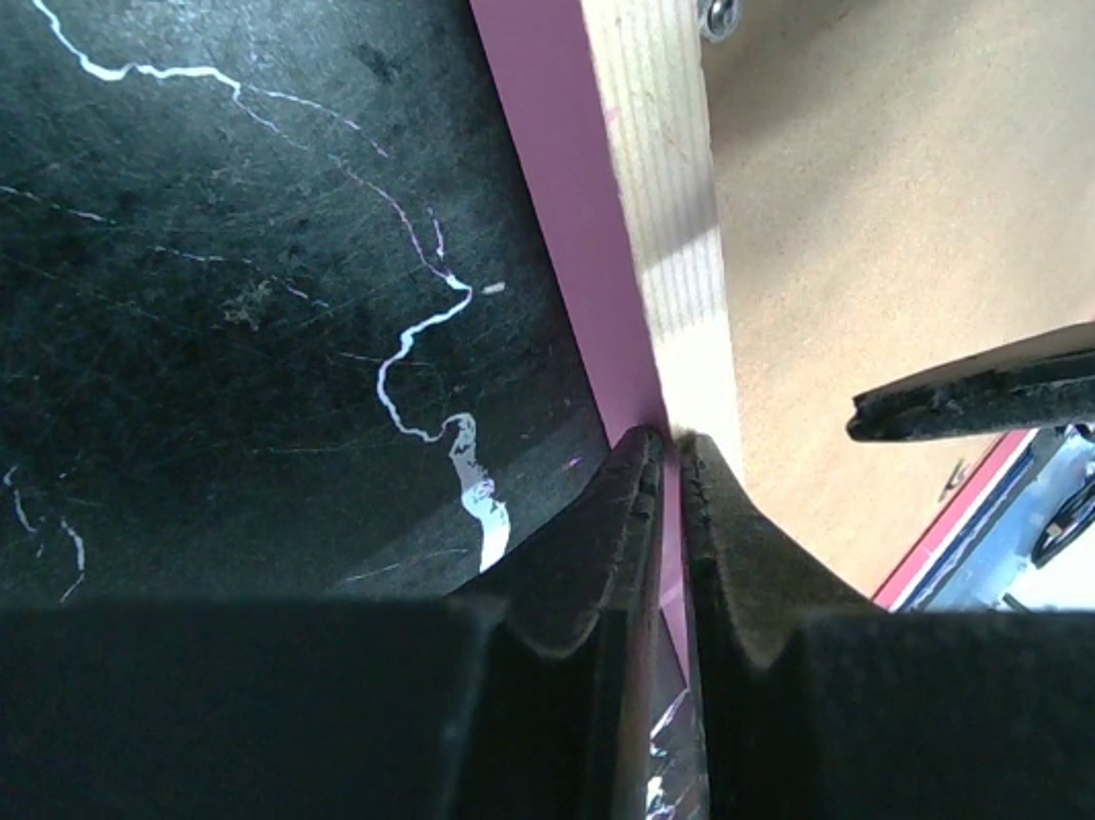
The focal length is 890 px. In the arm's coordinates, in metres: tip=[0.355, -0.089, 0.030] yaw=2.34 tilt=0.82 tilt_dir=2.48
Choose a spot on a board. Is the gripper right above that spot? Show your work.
Board: pixel (210, 384)
Spot straight below the gripper: (603, 394)
Gap right in the picture ≈ -0.055 m
Gap up in the picture ≈ 0.046 m
Picture right, in the arm's axes = (cos(yaw), sin(yaw)) = (cos(2.34), sin(2.34)) = (-0.696, 0.718)
Picture up, in the arm's axes = (-sin(yaw), cos(yaw)) = (-0.718, -0.696)
Move = gap right × picture right + gap up × picture up = -0.055 × (-0.696, 0.718) + 0.046 × (-0.718, -0.696) = (0.005, -0.072) m
Target = tip + move = (0.355, -0.089) + (0.005, -0.072) = (0.360, -0.161) m
Length of the move = √(0.005² + (-0.072)²) = 0.072 m
Lined up (within 0.02 m)? 0.072 ≥ 0.02, so no
